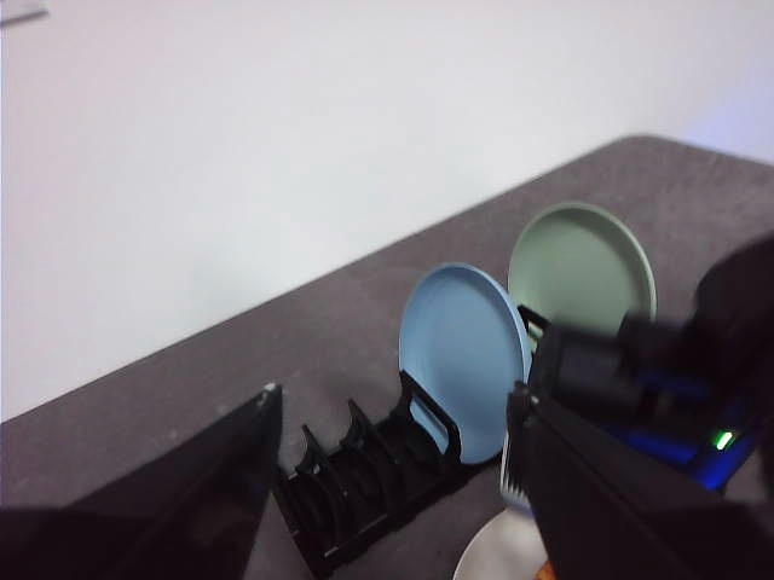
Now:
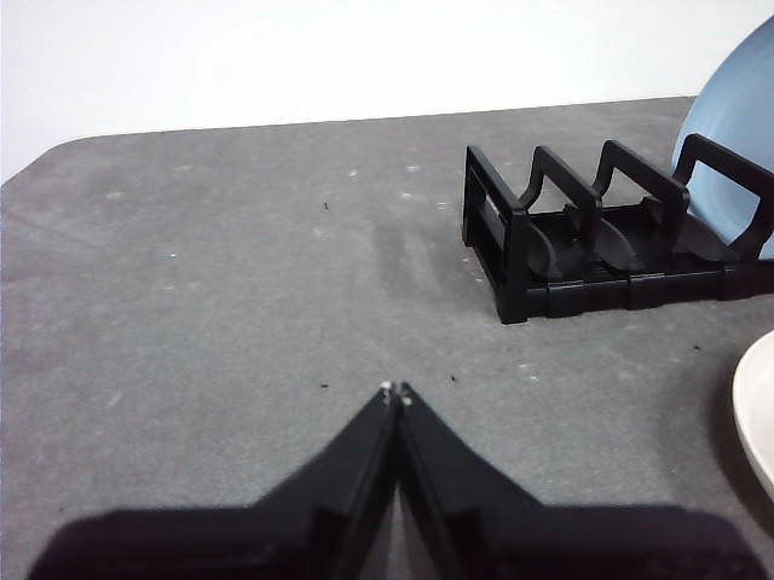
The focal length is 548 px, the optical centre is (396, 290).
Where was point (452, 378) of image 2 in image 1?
out of view
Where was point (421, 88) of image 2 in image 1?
[209, 305]
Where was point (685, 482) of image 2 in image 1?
out of view
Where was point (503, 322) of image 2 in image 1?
[317, 579]
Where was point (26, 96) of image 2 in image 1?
out of view
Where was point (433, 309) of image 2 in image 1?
out of view
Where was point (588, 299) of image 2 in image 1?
[366, 540]
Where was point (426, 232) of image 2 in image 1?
hidden
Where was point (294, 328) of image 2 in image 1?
out of view
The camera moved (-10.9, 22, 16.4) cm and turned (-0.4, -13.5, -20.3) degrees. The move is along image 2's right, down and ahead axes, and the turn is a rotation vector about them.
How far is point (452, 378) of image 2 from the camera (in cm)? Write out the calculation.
In image 1: out of view, so can't triangulate
Depth ≈ 31.3 cm
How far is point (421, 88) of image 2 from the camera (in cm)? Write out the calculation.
In image 1: (209, 305)
Lens distortion: small
With the camera's turn undone = (209, 305) rotated by (0.4, 13.5, 20.3) degrees = (349, 260)
Disparity in y = 260 − 88 = 172 px
Pixels from centre = 260 − 290 = -30 px
Depth = (focal length × move down − pixels from centre × move ahead) / disparity = (548 × 22 − (-30) × 16.4) / 172 = (12056 − (-492)) / 172 = 12548 / 172 = 73.0 cm
